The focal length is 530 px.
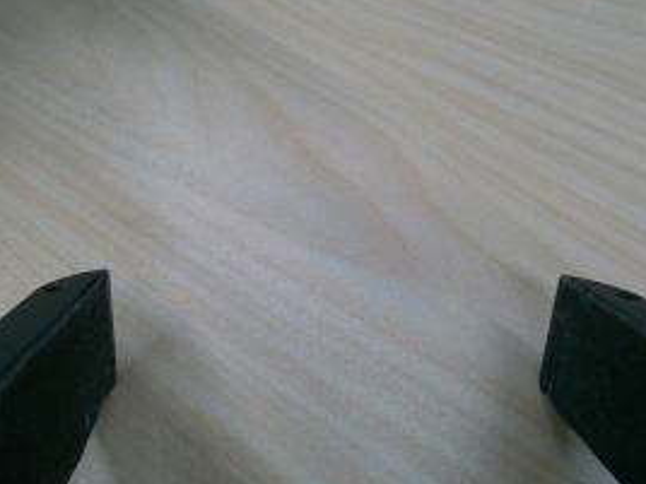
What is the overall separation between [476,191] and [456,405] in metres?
0.052

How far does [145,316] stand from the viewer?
104mm

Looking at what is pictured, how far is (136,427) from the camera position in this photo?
9.3 centimetres

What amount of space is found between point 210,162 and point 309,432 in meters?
0.067

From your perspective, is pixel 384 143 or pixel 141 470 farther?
pixel 384 143

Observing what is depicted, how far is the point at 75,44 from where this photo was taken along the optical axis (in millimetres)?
143

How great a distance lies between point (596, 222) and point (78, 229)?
11.8 cm

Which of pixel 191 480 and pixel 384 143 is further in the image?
pixel 384 143

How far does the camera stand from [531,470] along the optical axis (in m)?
0.096

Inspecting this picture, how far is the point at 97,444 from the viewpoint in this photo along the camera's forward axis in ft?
0.299

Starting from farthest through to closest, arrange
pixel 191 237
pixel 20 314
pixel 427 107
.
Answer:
pixel 427 107, pixel 191 237, pixel 20 314

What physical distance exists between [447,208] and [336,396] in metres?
0.052

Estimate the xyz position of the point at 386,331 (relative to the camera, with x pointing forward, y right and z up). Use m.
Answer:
(0.108, 0.013, -0.018)

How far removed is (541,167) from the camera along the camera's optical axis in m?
0.134

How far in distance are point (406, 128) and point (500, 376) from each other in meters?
0.065

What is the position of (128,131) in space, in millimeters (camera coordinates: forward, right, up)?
(129, -49, 28)

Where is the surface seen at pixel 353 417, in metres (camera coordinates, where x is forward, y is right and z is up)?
(0.098, 0.005, -0.033)

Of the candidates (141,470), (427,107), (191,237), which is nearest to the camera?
(141,470)

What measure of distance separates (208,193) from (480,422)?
0.075 m

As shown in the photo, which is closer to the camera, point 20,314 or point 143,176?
point 20,314

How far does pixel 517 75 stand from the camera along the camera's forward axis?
15.0 cm

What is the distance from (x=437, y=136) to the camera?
13.6 cm

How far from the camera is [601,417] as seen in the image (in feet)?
0.250
